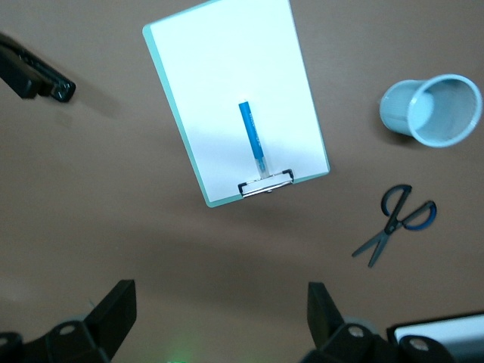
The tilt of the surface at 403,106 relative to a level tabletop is 88 degrees.
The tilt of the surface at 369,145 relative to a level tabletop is 0 degrees.
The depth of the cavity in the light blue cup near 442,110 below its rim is 9.1 centimeters.
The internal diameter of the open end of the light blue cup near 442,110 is 8.2 centimeters.
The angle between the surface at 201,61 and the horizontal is 0 degrees.
